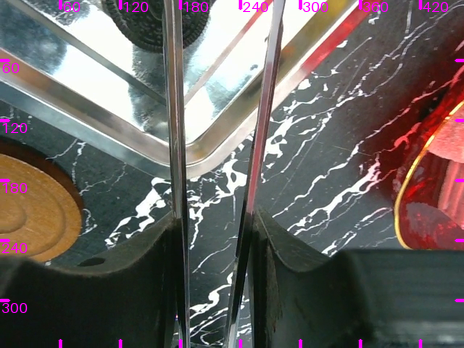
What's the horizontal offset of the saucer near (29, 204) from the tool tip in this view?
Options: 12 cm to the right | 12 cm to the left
12 cm to the left

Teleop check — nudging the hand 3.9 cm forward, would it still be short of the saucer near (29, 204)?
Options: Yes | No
No

